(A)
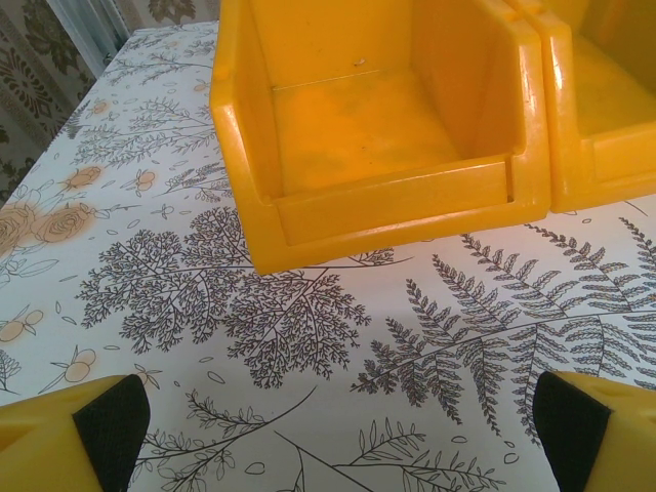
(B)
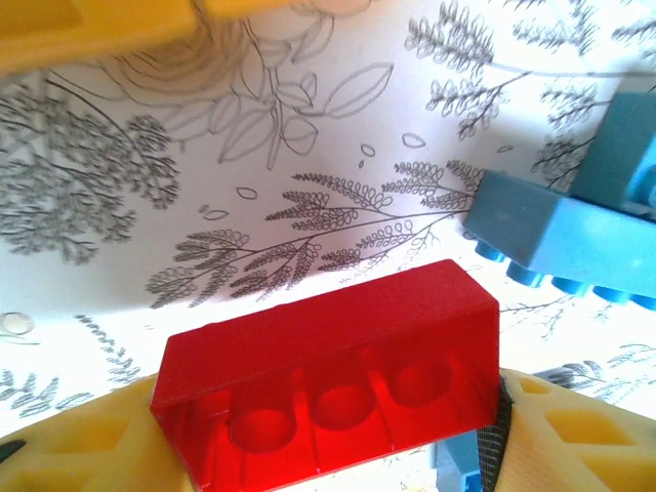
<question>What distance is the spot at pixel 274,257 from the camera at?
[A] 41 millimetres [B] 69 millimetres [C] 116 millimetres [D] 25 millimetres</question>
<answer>C</answer>
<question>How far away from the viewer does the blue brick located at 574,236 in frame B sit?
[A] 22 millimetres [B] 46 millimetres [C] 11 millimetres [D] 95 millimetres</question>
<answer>D</answer>
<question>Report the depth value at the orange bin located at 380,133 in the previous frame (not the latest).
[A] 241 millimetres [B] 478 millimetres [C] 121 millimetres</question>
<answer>A</answer>
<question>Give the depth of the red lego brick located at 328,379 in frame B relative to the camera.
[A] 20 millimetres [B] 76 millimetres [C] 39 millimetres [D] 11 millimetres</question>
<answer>B</answer>
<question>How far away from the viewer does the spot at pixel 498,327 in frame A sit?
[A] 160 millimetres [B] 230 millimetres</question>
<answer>A</answer>
